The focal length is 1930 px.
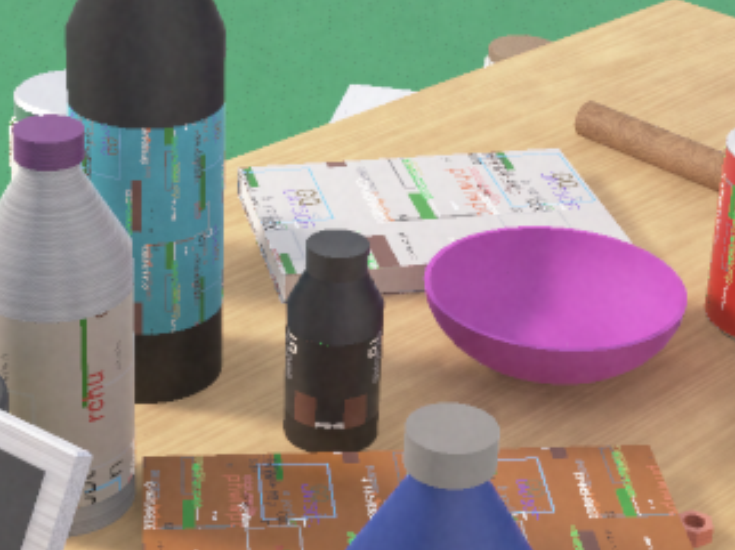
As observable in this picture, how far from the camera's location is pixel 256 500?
0.869 metres

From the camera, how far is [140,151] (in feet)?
2.966

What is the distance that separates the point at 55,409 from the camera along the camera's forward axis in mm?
836

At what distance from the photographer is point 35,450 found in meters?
0.581

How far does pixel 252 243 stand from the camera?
1.129 metres

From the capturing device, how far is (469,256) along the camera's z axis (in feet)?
3.473

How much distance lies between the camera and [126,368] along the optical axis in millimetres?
854

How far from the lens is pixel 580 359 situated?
95.6 centimetres

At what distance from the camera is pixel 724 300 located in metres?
1.042
